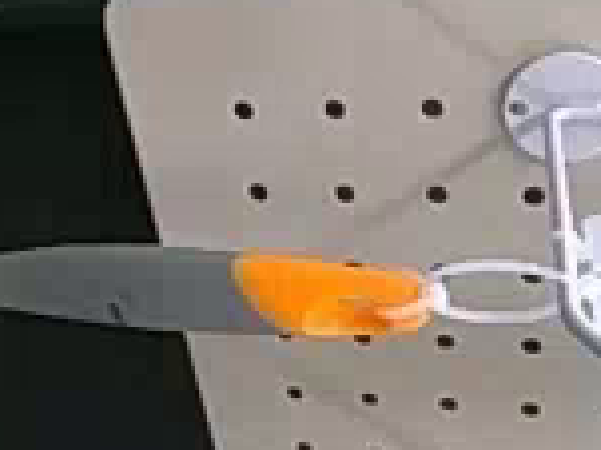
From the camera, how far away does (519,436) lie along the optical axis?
30.9 cm

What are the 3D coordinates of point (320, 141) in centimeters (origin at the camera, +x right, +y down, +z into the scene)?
(0.6, -2.5, 26.4)

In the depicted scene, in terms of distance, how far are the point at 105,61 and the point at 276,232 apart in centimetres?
8.0

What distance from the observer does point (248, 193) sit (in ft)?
0.922

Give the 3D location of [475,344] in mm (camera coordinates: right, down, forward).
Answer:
(59, 41, 291)

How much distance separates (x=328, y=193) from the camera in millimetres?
273

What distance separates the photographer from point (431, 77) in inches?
9.62

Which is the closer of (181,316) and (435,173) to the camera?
(181,316)

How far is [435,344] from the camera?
295 mm

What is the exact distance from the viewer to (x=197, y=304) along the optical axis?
193 mm

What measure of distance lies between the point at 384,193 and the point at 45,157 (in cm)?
12.8

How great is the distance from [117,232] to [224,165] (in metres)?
0.070

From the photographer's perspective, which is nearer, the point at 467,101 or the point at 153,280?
the point at 153,280

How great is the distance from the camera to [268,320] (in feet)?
0.625

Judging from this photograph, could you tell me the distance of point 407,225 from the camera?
272mm

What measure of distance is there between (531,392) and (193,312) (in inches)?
5.93

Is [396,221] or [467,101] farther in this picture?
[396,221]

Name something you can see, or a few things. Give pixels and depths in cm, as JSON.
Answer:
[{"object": "hook", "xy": [563, 105], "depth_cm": 23.5}]
